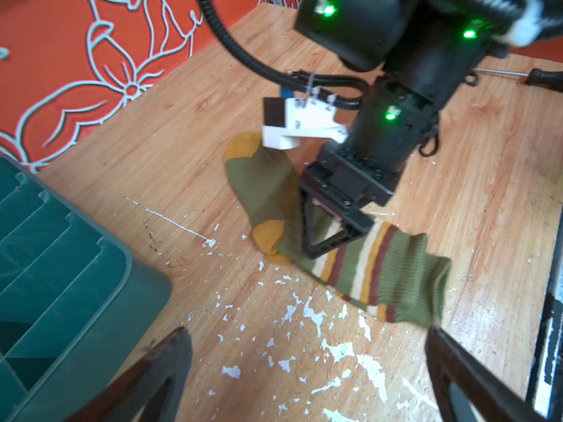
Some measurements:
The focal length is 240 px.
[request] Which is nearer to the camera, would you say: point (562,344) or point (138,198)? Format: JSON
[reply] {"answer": "point (562,344)"}
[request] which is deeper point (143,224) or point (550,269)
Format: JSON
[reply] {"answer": "point (143,224)"}
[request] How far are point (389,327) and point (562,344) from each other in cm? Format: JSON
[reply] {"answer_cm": 15.7}
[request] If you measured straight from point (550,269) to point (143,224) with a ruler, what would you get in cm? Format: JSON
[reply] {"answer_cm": 49.7}
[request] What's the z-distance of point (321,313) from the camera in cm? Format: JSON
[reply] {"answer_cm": 25.4}
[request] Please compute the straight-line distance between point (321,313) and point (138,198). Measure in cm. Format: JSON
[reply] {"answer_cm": 31.2}
